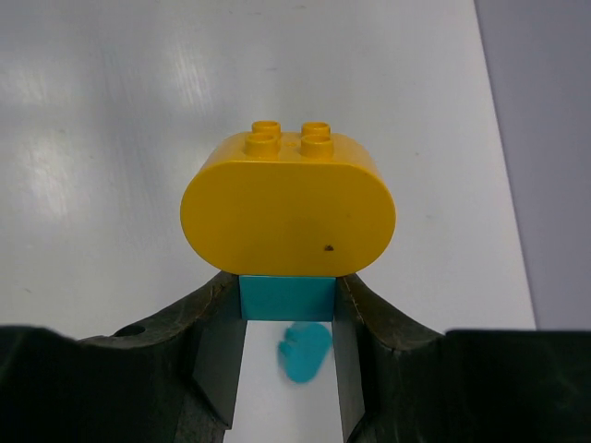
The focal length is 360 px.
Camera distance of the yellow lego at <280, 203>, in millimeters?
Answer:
It's roughly 102 millimeters from the lens.
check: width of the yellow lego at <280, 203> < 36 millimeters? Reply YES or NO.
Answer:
NO.
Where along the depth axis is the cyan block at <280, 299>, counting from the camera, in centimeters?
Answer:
Around 12.3 centimeters.
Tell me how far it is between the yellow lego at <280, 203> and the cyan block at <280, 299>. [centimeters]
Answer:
About 3.8 centimeters apart.
